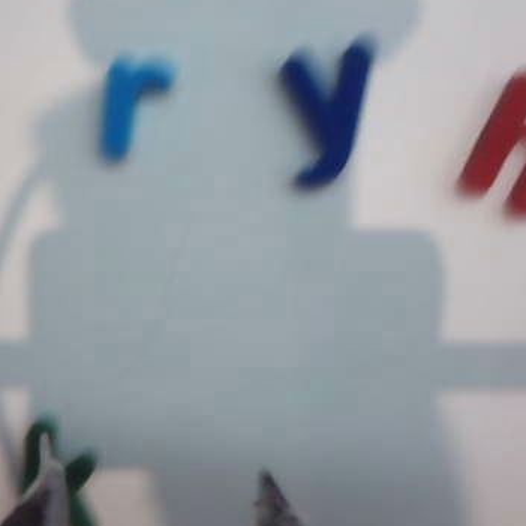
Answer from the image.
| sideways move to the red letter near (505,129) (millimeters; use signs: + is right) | 78 |
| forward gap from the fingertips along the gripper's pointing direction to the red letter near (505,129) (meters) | 0.098 |
